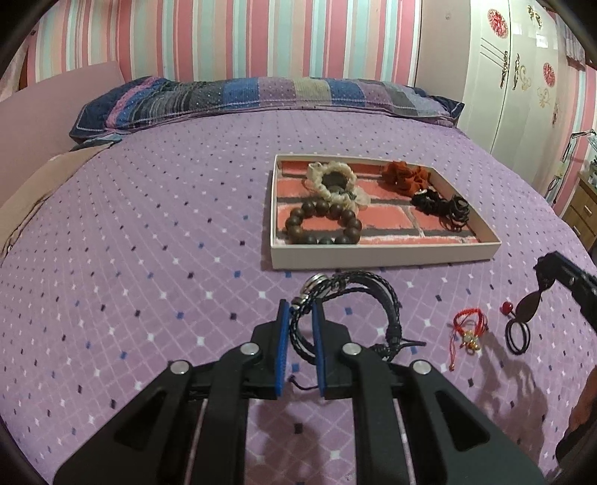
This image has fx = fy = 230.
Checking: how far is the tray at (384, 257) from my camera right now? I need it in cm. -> 23.7
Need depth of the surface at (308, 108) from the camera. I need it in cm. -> 89.0
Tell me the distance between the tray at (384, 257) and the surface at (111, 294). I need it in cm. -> 31.6
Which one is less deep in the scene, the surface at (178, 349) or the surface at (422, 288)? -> surface at (178, 349)
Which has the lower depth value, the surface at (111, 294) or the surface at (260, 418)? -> surface at (260, 418)
